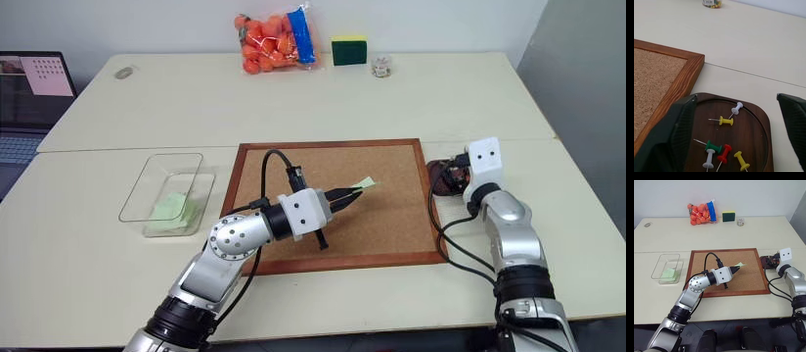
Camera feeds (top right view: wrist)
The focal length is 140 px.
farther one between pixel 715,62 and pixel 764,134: pixel 715,62
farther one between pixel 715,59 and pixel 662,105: pixel 715,59
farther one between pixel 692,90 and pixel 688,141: pixel 692,90
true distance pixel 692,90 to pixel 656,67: 51 millimetres
